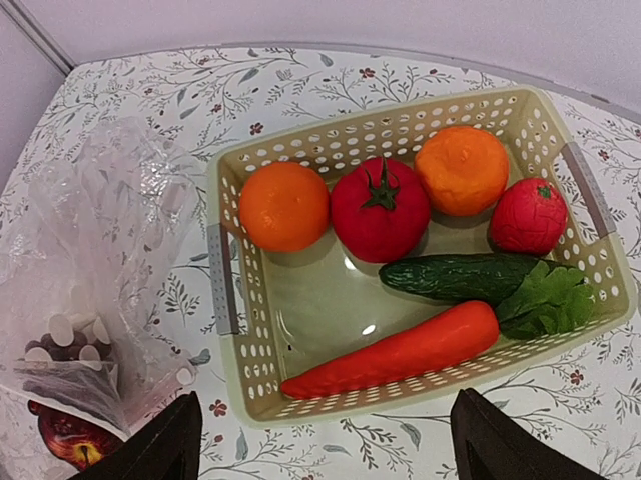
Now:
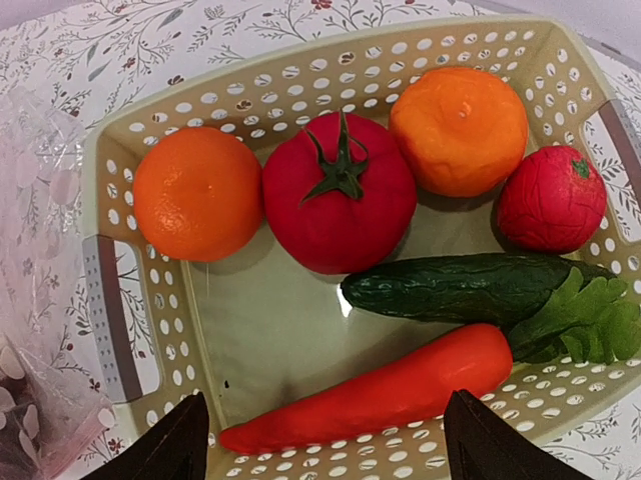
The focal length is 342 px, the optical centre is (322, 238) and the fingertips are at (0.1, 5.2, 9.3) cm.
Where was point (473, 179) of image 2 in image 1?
[468, 201]
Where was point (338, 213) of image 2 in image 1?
[380, 218]
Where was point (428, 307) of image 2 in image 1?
[437, 286]
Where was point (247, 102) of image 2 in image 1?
[319, 147]
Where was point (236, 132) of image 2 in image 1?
[311, 166]
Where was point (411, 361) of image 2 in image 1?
[426, 325]
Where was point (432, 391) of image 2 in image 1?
[441, 346]
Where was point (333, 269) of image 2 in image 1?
[374, 259]
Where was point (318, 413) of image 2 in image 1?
[358, 365]
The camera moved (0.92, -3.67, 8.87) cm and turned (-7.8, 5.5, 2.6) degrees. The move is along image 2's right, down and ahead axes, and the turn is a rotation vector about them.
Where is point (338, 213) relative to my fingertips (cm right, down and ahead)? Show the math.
Same point in image 1: (380, 218)
Lens distortion: small
Without the rotation = (380, 218) rotated by (7.8, -5.5, -2.6) degrees = (345, 169)
Shift in y = 169 - 213 = -44 px
Pixels from centre = 169 - 238 = -69 px
Depth = (focal length · move down - pixels from centre · move ahead) / shift = (342 · (-3.67) - (-69) · 8.87) / (-44) = (-1255.14 - (-612.03)) / (-44) = -643.11 / (-44) = 14.6 cm
Right of the camera = (x - centre x) · depth / focal length = (338 - 322) · 14.6 / 342 = 0.7 cm
Down from the camera = (y - centre y) · depth / focal length = (213 - 238) · 14.6 / 342 = -1.1 cm
Offset = (right, down, depth) - fingertips = (0.7, -1.1, 14.6) - (0.1, 5.2, 9.3) = (0.6, -6.3, 5.3) cm
Is that point where the fingertips would close? no
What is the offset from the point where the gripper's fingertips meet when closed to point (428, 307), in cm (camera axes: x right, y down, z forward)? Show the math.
Same point in image 1: (437, 286)
Lens distortion: small
Without the rotation = (437, 286) rotated by (7.8, -5.5, -2.6) degrees = (402, 234)
Shift in y = 234 - 307 = -73 px
Pixels from centre = 234 - 238 = -4 px
Depth = (focal length · move down - pixels from centre · move ahead) / shift = (342 · (-3.67) - (-4) · 8.87) / (-73) = (-1255.14 - (-35.48)) / (-73) = -1219.66 / (-73) = 16.7 cm
Right of the camera ≈ 5.4 cm
Down from the camera ≈ 3.6 cm
Offset = (right, down, depth) - fingertips = (5.4, 3.6, 16.7) - (0.1, 5.2, 9.3) = (5.3, -1.6, 7.4) cm
Is that point where the fingertips would close? no
